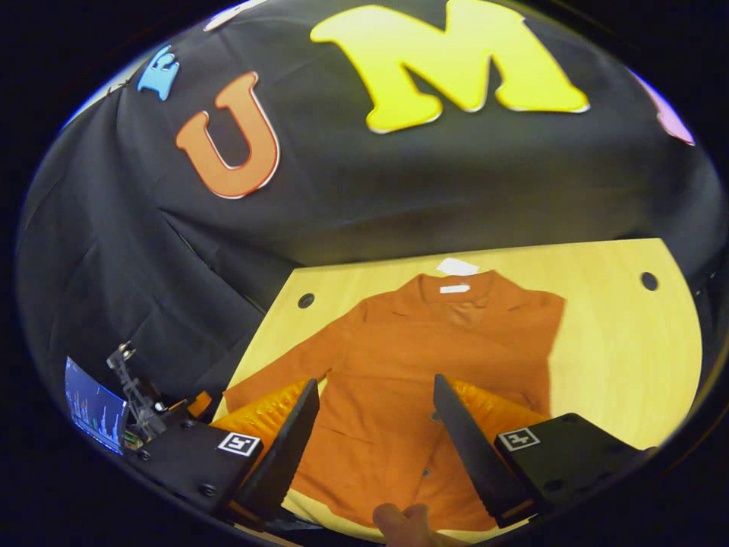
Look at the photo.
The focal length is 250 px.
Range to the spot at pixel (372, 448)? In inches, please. 10.8in.
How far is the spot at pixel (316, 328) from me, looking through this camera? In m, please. 0.563m.
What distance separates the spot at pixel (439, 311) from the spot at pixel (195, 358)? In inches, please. 40.3in.
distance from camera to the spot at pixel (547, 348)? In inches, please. 11.4in.
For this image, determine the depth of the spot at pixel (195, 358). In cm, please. 82.6cm.
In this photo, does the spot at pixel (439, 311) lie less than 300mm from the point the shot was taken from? No.
